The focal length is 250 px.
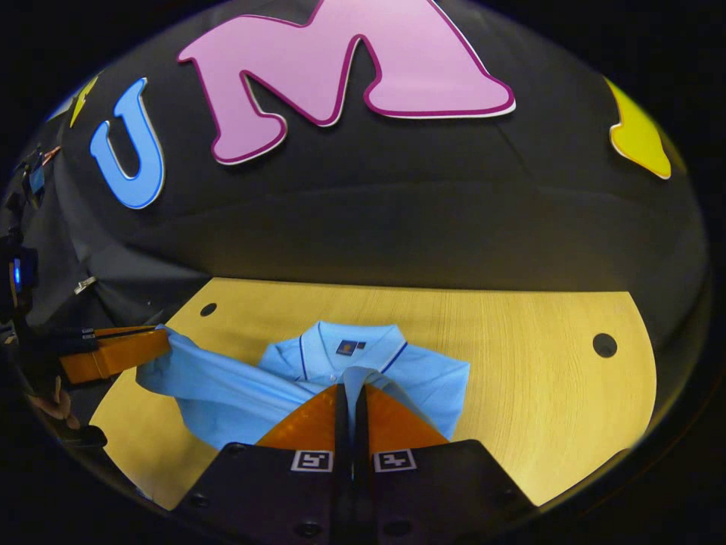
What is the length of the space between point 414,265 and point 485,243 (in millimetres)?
127

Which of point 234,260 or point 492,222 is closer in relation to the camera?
point 492,222

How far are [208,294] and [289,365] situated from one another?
445 mm

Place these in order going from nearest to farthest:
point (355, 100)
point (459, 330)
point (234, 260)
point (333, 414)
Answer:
point (333, 414) < point (355, 100) < point (459, 330) < point (234, 260)

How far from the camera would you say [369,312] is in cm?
44.1

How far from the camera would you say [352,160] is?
9.92 inches

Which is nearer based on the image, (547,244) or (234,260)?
(547,244)

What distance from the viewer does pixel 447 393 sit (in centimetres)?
26.7

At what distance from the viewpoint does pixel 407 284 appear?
0.456m

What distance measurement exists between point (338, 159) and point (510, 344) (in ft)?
1.237

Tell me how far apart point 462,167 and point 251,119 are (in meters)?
0.250

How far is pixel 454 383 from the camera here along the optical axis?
277mm

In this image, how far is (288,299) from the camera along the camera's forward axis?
0.520m

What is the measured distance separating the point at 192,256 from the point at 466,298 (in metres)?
0.672

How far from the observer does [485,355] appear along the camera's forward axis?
30.7 centimetres

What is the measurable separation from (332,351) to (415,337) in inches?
5.35

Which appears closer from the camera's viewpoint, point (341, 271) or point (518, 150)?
point (518, 150)

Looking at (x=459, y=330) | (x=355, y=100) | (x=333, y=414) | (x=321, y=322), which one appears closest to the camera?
(x=333, y=414)

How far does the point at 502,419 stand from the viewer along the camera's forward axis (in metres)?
0.211

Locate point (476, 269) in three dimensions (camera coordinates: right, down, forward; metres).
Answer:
(0.186, -0.007, 0.369)

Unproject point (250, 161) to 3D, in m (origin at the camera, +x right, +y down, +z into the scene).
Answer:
(-0.145, -0.167, 0.264)

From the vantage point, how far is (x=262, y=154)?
253mm

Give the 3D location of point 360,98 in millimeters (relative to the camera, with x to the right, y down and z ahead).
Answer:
(1, -199, 186)
